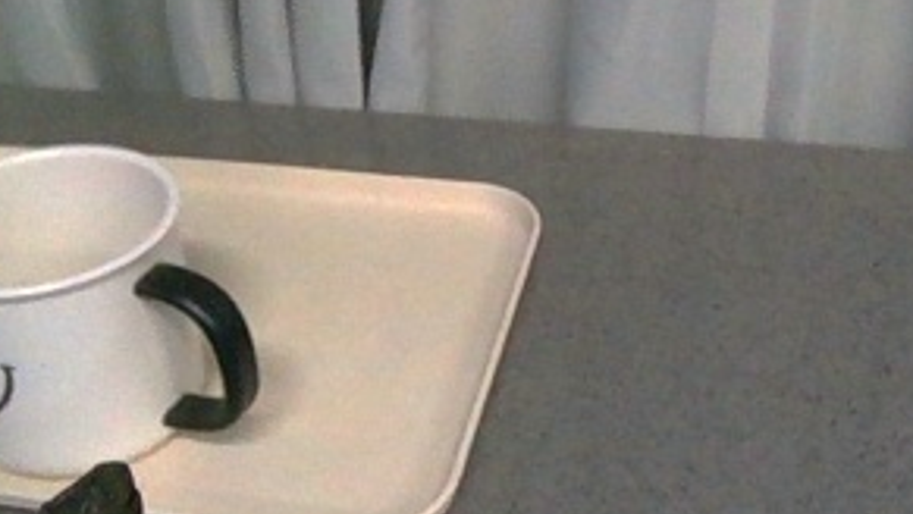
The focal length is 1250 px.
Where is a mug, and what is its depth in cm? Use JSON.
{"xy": [48, 305], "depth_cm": 39.7}
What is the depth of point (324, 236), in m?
0.583
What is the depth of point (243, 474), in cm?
44.8
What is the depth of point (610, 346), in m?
0.512
